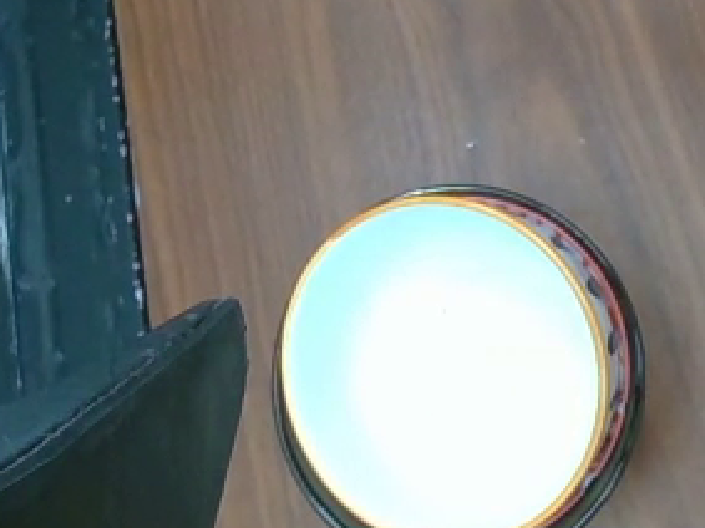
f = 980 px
Question: What's the camera depth reading for the surface at <631, 160>? In cm, please. Roughly is fine.
Answer: 38 cm

Question: How far off is the surface at <482, 447> from whoever took this picture? In cm, please. Roughly is fine.
Answer: 31 cm

Question: How far is the surface at <671, 232> from where the picture was taken? In cm, please. Roughly is fine.
Answer: 37 cm

Question: How far away from the viewer does the surface at <90, 160> sit? In cm, please. Roughly is fine.
Answer: 47 cm

Question: From the camera's point of view, how much farther is the surface at <103, 205> than the surface at <596, 466>? In cm, please. Roughly is fine.
Answer: 17 cm

Question: How much distance separates the camera from the surface at <3, 93>? In cm, please. Roughly is fine.
Answer: 49 cm

Question: How far apart, point to point, are the surface at <482, 447> and the surface at <90, 160>? In cm, please. Roughly is fine.
Answer: 25 cm

